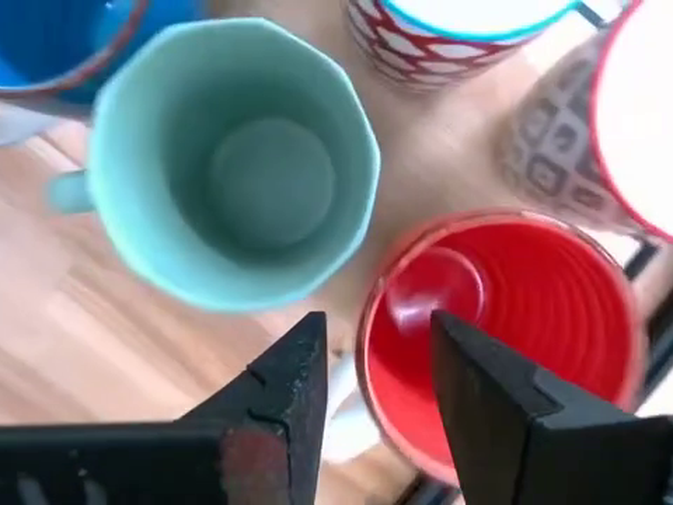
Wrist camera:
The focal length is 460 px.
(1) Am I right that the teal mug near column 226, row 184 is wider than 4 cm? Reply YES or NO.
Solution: YES
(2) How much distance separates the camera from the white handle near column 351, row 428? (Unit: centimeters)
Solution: Roughly 29.2 cm.
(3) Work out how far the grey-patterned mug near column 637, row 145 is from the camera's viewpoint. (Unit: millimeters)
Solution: 131 mm, roughly.
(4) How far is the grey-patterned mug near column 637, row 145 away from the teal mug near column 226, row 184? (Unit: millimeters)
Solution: Straight line: 177 mm.
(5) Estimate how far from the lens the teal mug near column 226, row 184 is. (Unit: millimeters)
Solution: Maybe 233 mm.
